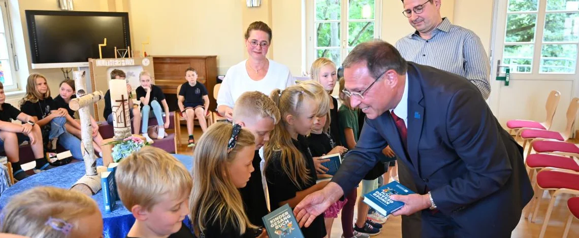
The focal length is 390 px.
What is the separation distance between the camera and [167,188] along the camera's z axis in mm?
1206

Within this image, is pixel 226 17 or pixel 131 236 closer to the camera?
pixel 131 236

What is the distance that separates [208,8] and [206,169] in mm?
5828

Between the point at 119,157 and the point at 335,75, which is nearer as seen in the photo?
the point at 119,157

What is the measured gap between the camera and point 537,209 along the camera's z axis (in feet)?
10.2

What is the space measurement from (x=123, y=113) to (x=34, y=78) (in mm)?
2865

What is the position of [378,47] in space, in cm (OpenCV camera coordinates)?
(32, -25, 137)

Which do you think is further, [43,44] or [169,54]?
[169,54]

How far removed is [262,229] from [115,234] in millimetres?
784

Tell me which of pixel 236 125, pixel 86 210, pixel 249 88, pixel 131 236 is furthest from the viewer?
pixel 249 88

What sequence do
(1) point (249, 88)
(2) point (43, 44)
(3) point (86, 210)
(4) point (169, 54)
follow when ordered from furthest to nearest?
(4) point (169, 54), (2) point (43, 44), (1) point (249, 88), (3) point (86, 210)

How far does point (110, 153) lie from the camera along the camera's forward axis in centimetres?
217

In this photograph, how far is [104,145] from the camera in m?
2.13

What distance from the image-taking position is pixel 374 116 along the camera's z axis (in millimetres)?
1486

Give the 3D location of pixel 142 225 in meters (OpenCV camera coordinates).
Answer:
(-0.47, 0.34, 1.24)

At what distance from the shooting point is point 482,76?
2254mm

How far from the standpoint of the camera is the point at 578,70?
5.30 meters

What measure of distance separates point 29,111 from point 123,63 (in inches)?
83.1

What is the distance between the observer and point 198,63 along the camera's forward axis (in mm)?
6379

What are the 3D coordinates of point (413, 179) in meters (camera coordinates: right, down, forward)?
(0.54, 0.26, 1.68)

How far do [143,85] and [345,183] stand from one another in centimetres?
426

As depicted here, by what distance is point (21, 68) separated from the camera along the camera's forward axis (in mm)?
5676

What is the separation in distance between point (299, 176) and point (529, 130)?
3372 millimetres
